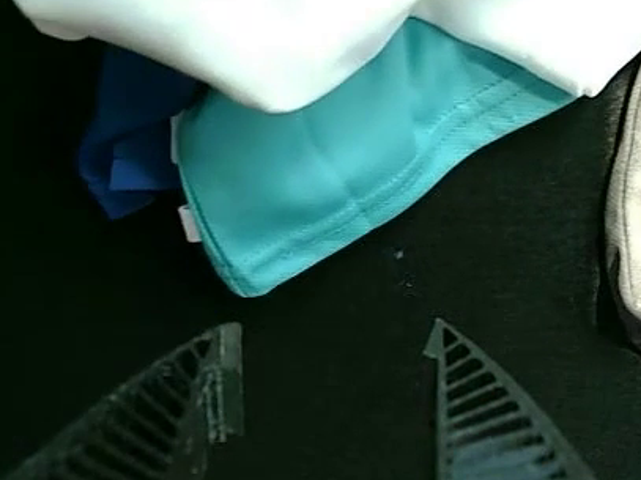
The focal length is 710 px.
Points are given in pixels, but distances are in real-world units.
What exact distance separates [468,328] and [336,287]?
52 millimetres

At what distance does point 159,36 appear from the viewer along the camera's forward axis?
164 millimetres

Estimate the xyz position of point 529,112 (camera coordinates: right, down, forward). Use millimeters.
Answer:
(69, -42, 239)

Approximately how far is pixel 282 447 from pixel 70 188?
0.428 feet

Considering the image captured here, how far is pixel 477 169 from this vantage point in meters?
0.26

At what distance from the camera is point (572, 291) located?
26.6 centimetres

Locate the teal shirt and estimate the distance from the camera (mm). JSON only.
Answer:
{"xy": [348, 150], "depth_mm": 221}

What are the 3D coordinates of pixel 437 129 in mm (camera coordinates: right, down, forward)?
(38, -36, 234)

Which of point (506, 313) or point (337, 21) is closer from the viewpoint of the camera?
point (337, 21)

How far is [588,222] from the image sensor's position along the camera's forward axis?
0.856ft

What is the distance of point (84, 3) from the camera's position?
163 mm

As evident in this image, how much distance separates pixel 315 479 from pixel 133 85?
0.17 m

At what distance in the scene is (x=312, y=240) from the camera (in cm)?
23.0

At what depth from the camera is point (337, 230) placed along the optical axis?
0.754ft

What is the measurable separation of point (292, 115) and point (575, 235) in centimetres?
11.7

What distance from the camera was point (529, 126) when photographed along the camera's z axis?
255mm

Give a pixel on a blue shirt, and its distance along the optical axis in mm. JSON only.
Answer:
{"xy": [125, 142], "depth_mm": 241}
